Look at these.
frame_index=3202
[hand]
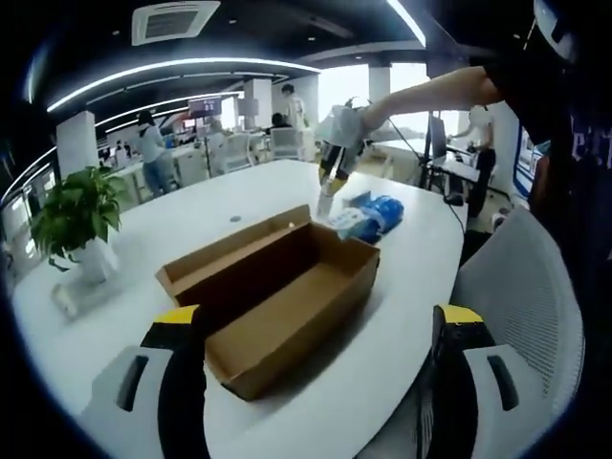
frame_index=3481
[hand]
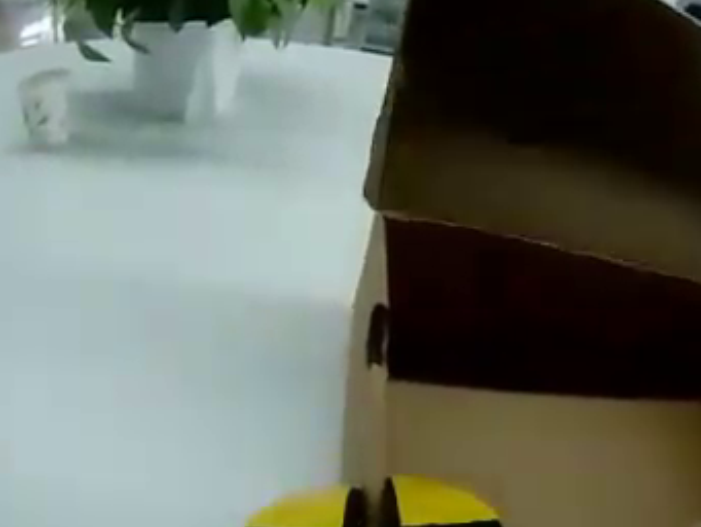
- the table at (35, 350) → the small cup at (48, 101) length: 0.324 m
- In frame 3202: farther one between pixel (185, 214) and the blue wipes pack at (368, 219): pixel (185, 214)
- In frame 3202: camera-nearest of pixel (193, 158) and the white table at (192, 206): the white table at (192, 206)
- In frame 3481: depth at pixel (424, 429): 0.215 m
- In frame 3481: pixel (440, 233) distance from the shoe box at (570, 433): 0.141 m
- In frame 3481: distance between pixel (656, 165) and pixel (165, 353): 0.304 m
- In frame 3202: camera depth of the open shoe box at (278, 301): 0.331 m
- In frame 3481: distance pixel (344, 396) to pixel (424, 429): 0.047 m
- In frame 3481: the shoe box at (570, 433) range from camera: 0.218 m
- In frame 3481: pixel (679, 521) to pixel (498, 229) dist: 0.213 m
